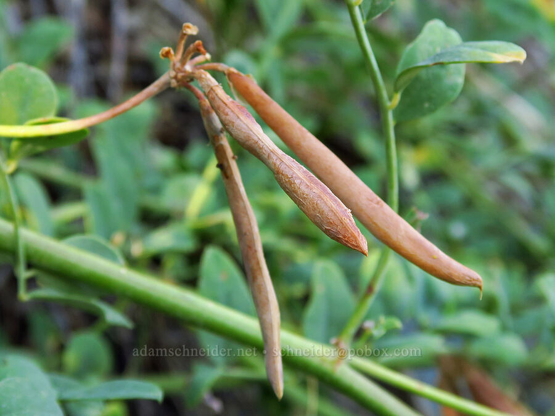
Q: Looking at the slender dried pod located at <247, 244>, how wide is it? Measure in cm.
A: 0.2 cm.
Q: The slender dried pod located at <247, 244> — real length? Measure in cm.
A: 3.1 cm.
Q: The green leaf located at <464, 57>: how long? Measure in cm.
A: 1.2 cm.
